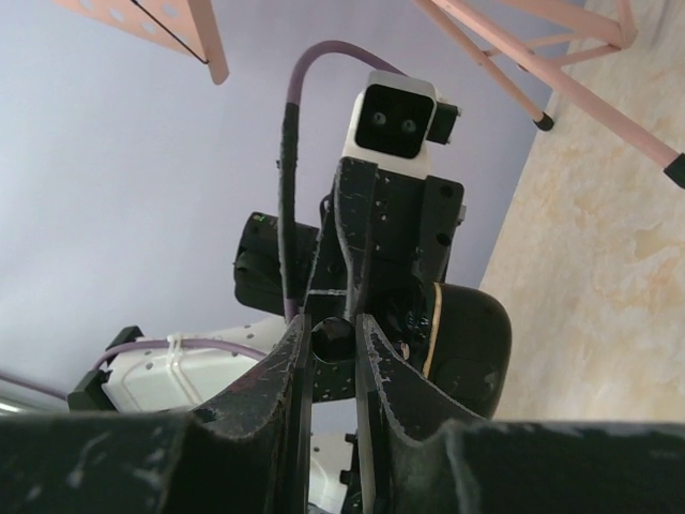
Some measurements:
far object point [51, 40] vs the case at [463, 343] = point [51, 40]
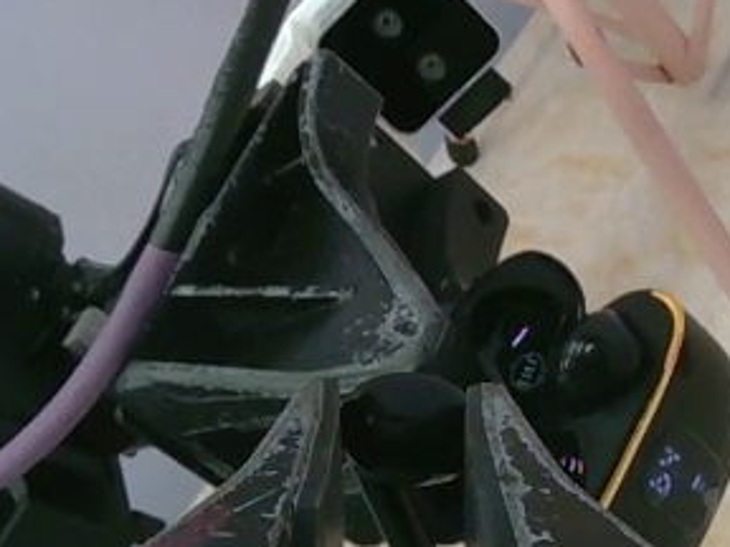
far object point [680, 530] vs point [581, 13] = point [581, 13]
